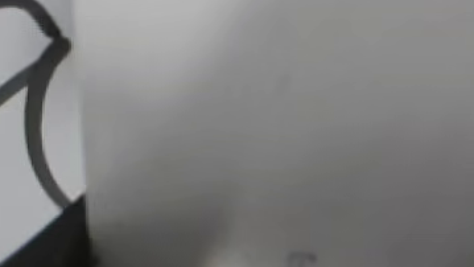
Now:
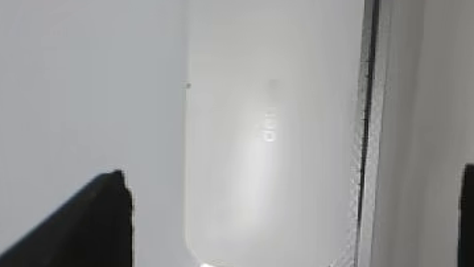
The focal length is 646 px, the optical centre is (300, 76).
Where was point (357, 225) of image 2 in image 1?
out of view
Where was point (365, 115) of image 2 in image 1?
out of view
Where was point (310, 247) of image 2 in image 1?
out of view
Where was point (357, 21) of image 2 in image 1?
out of view
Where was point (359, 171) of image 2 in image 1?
out of view
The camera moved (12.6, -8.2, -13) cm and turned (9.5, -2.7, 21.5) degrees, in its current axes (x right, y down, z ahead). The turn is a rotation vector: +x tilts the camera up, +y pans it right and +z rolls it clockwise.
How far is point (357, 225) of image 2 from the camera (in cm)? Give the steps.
Match in image 1: out of view, so can't triangulate
Depth ≈ 26.6 cm
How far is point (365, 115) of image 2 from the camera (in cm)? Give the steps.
Match in image 1: out of view, so can't triangulate
Depth ≈ 26.0 cm
